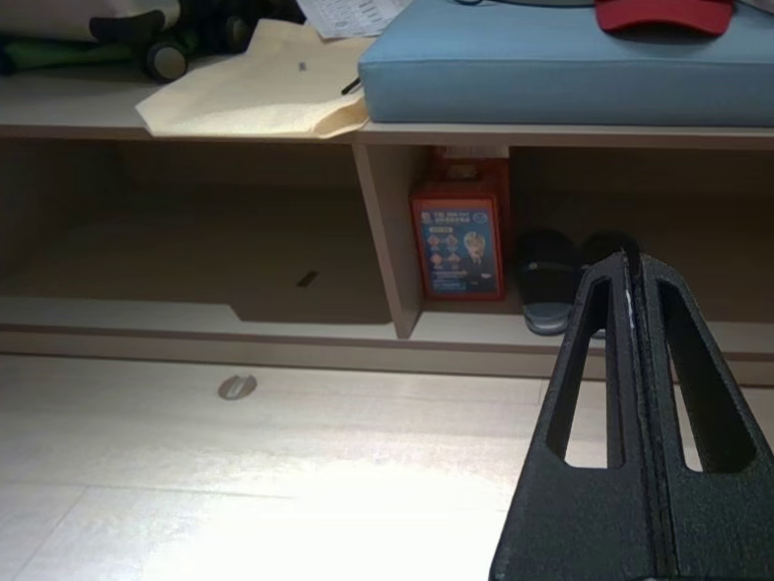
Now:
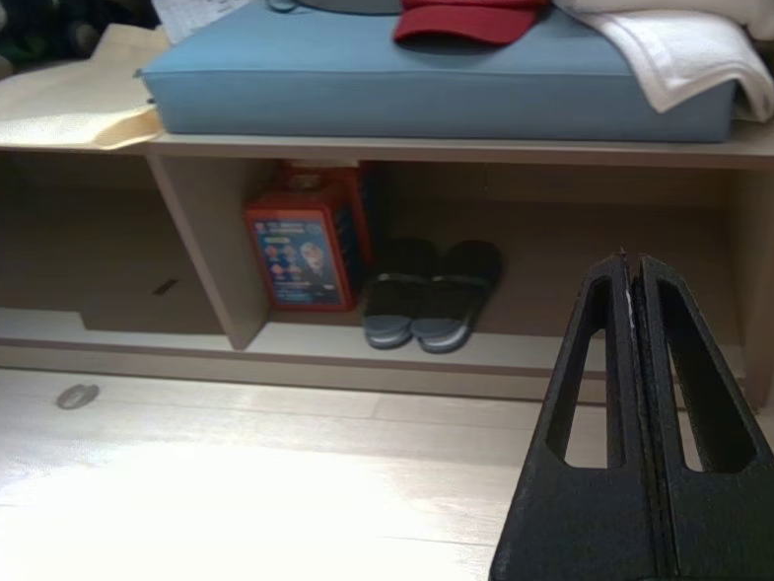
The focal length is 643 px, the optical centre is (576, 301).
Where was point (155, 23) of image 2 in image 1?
[301, 18]
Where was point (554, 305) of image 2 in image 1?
[700, 291]
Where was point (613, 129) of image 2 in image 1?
out of view
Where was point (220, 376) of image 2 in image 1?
[378, 365]
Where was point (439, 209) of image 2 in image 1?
[558, 201]
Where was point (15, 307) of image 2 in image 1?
[163, 300]
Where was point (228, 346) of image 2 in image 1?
[392, 335]
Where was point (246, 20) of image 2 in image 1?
[435, 12]
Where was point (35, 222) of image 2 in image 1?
[156, 217]
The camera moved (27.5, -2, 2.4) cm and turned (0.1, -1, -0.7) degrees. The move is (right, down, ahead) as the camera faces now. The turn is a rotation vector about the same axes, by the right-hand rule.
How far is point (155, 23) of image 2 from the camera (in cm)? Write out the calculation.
In image 1: (301, 18)
Lens distortion: small
Corrected for the turn = (301, 18) rotated by (-0.1, 1, 0.7) degrees = (318, 18)
Shift in x = 318 - 155 = 163 px
Pixels from centre = 318 - 576 = -258 px
Depth = (focal length * move right - pixels from centre * move ahead) / shift = (643 * 27.5 - (-258) * 2.4) / 163 = (17682.5 - (-619.2)) / 163 = 18301.7 / 163 = 112.3 cm
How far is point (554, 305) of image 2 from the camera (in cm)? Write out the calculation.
In image 1: (700, 291)
Lens distortion: small
Corrected for the turn = (700, 291) rotated by (-0.1, 1, 0.7) degrees = (712, 294)
Shift in x = 712 - 554 = 158 px
Pixels from centre = 712 - 576 = 136 px
Depth = (focal length * move right - pixels from centre * move ahead) / shift = (643 * 27.5 - 136 * 2.4) / 158 = (17682.5 - 326.4) / 158 = 17356.1 / 158 = 109.8 cm
